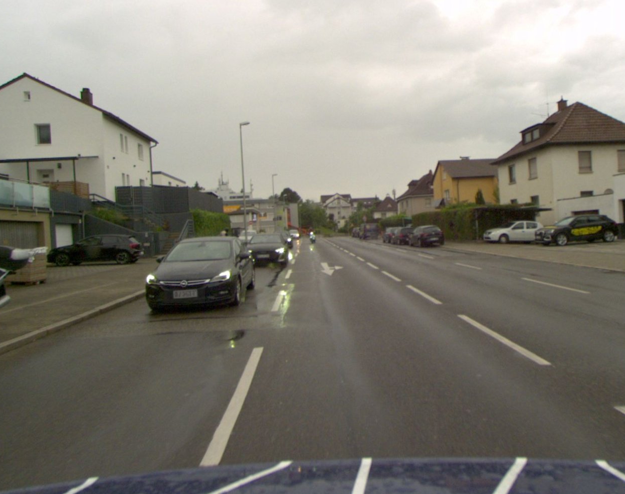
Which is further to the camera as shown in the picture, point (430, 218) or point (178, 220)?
point (430, 218)

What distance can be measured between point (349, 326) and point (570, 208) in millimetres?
26707

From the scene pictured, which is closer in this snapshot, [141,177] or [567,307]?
[567,307]

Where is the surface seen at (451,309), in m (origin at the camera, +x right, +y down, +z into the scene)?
(2.78, 1.22, 8.73)

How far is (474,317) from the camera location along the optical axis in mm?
7990

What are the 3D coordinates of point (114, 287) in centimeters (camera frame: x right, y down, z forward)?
(-581, 119, 1475)

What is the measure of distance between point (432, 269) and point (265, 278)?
6042 millimetres

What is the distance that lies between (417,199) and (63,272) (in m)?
59.9

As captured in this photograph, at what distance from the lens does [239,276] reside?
398 inches

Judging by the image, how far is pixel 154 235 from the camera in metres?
29.7

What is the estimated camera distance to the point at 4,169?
31318 mm

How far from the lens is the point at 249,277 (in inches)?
461

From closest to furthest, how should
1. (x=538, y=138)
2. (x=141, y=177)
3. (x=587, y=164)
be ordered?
(x=587, y=164) < (x=538, y=138) < (x=141, y=177)

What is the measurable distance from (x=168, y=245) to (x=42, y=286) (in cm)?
1598

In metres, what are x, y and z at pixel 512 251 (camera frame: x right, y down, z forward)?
(10.35, 0.21, 22.34)

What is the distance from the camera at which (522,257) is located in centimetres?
1918

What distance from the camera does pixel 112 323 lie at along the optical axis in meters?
9.52

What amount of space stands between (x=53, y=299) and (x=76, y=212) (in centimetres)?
1743

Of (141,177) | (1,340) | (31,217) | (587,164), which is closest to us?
(1,340)

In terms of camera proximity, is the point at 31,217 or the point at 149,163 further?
the point at 149,163

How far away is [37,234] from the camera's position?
2445 centimetres

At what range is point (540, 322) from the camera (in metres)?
7.24

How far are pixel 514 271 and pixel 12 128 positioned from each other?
103 feet
